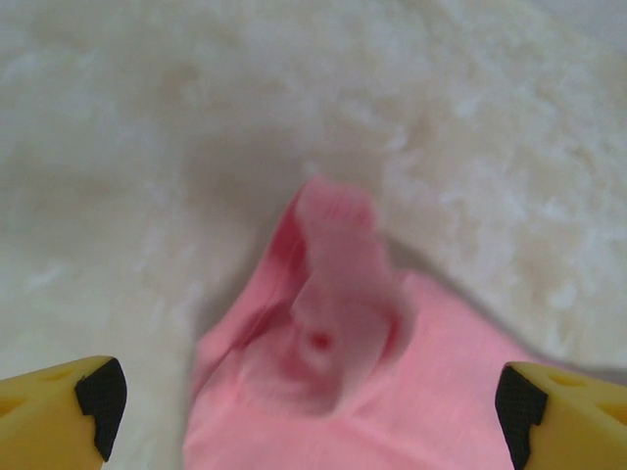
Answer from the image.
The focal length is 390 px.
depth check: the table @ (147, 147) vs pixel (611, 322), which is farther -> pixel (611, 322)
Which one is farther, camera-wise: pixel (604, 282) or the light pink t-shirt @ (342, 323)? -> pixel (604, 282)
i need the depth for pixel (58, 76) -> ~191 mm
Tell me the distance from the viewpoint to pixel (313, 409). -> ~162 mm
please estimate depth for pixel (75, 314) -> ~170 mm
